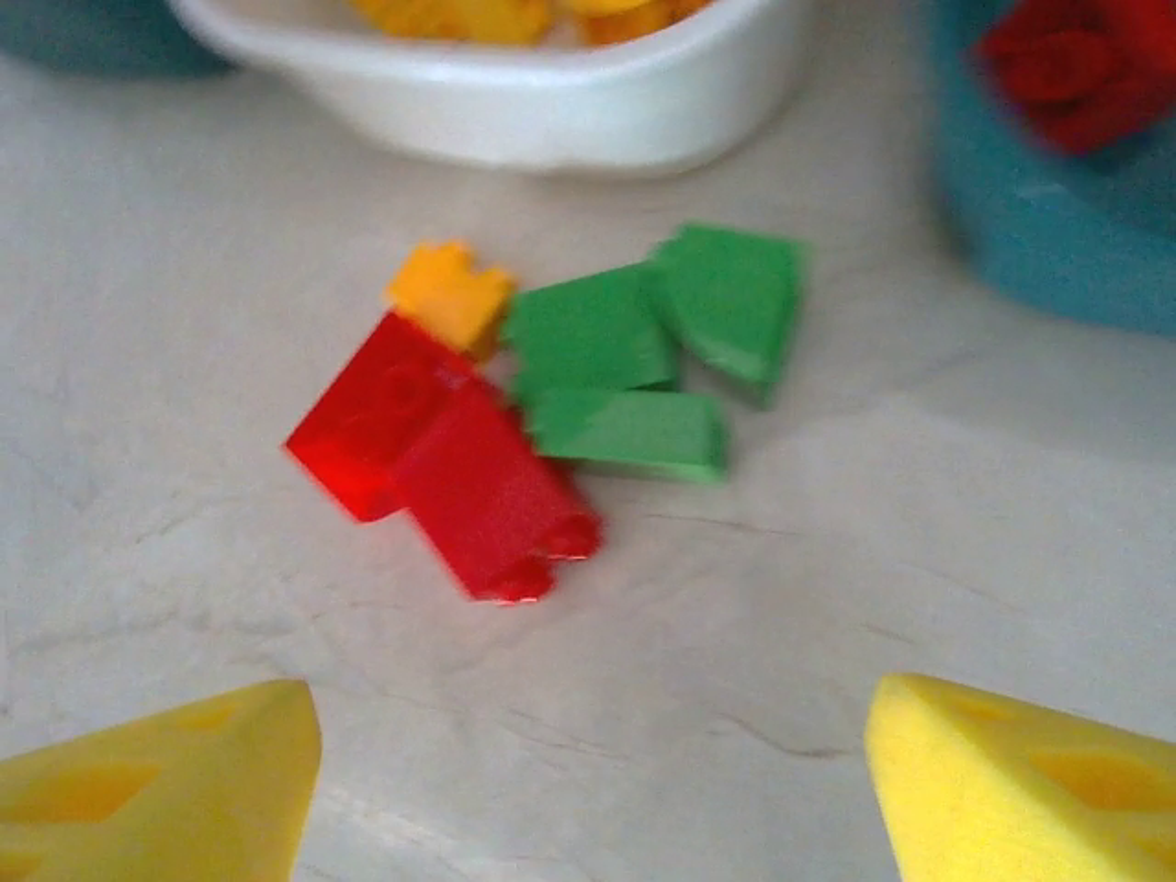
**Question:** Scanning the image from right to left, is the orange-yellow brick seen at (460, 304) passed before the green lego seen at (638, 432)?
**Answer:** No.

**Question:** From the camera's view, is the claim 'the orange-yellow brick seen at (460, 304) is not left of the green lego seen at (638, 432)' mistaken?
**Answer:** Yes.

